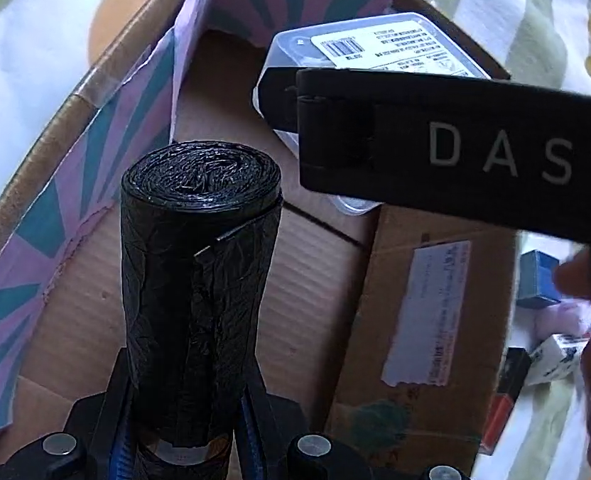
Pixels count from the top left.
Along the viewing direction, how far away is the spot at pixel x=300, y=204 (millimetres)?
=> ~236 mm
Can you tell how far the spot at pixel x=523, y=359 is from the camera (millimetres)?
=> ~296 mm
Report the depth value at the spot at pixel x=545, y=121. (Unit: millimetres)
=> ~55 mm
i need the depth for the spot at pixel x=476, y=368
(Unit: millimetres)
=> ~153 mm
I'd like the distance from the camera to the spot at pixel x=398, y=403. (Unit: millimetres)
=> ~171 mm
